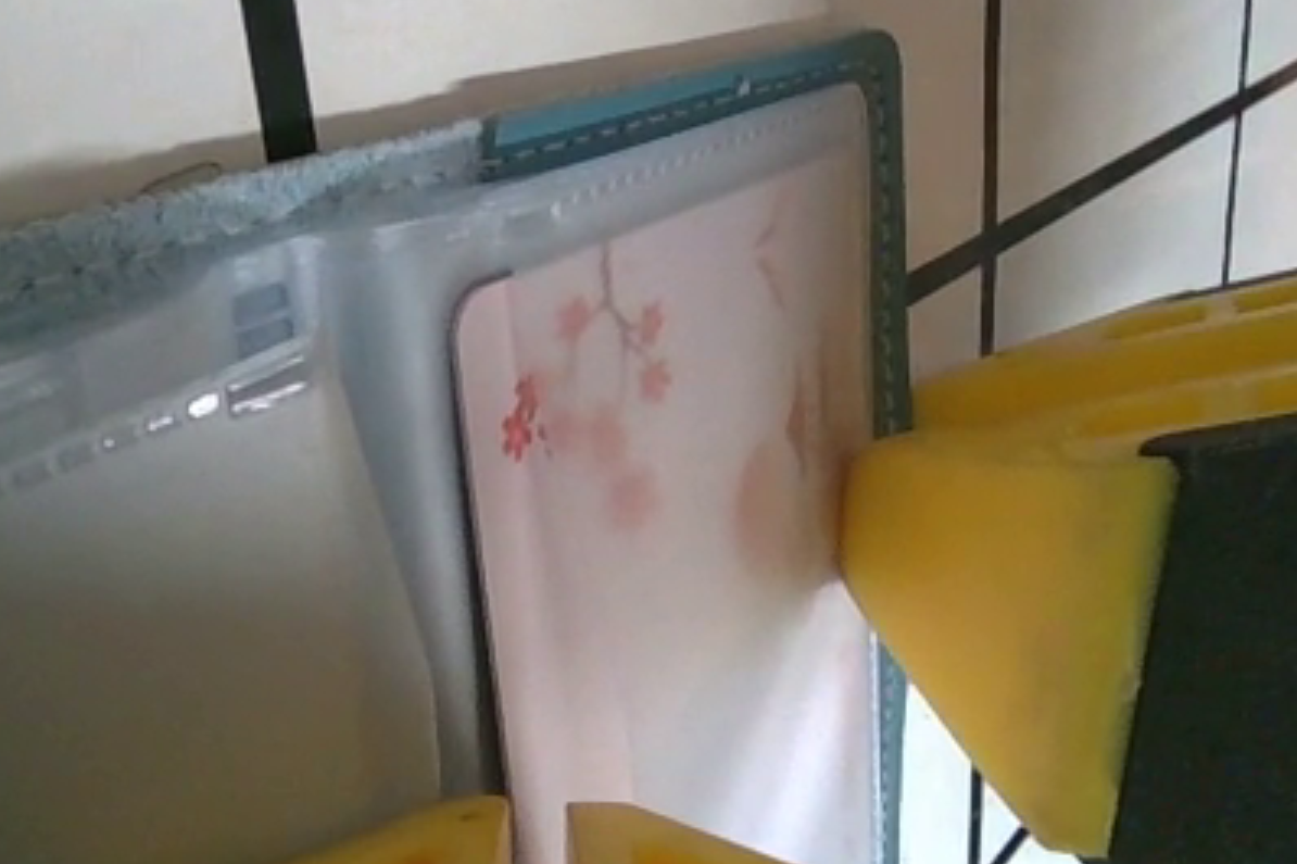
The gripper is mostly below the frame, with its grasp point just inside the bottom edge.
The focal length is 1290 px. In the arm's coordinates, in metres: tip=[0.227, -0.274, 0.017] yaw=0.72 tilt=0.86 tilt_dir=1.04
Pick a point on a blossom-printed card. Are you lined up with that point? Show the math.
Blossom-printed card: pixel (663, 392)
Spot straight below the gripper: (463, 825)
Error right in the picture ≈ 0.024 m
Error up in the picture ≈ 0.030 m
Picture right, in the arm's axes = (cos(yaw), sin(yaw)) = (cos(0.72), sin(0.72)) = (0.752, 0.659)
Picture up, in the arm's axes = (-sin(yaw), cos(yaw)) = (-0.659, 0.752)
Move = error right · picture right + error up · picture up = 0.024 · (0.752, 0.659) + 0.030 · (-0.659, 0.752) = (-0.002, 0.038) m
Target = tip + move = (0.227, -0.274) + (-0.002, 0.038) = (0.225, -0.236) m
Distance to move = √((-0.002)² + 0.038²) = 0.038 m
Lined up (within 0.02 m)? 0.038 ≥ 0.02, so no
